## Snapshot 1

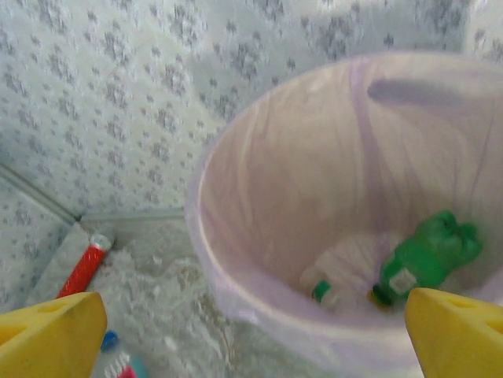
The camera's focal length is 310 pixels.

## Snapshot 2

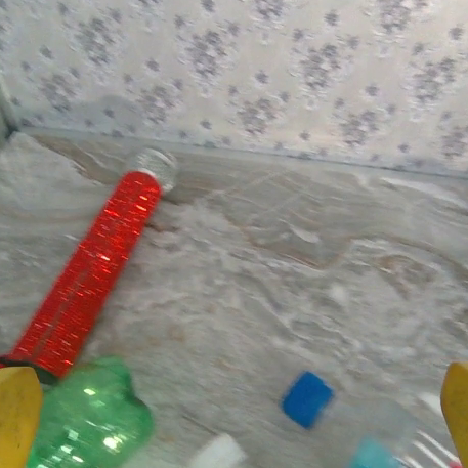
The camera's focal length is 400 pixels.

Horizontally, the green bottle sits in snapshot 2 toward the left.
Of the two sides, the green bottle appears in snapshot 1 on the right.
